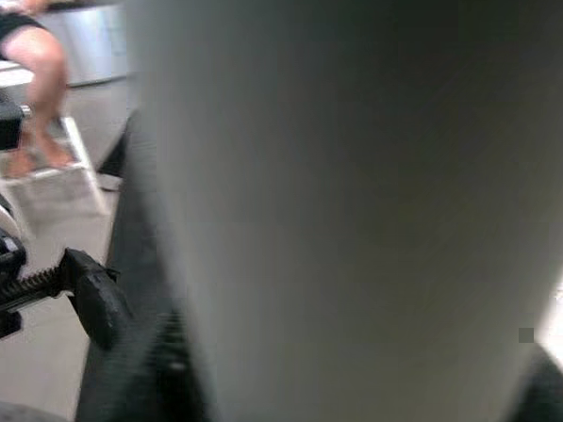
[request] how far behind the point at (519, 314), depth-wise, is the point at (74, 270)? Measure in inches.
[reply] Roughly 5.1 inches
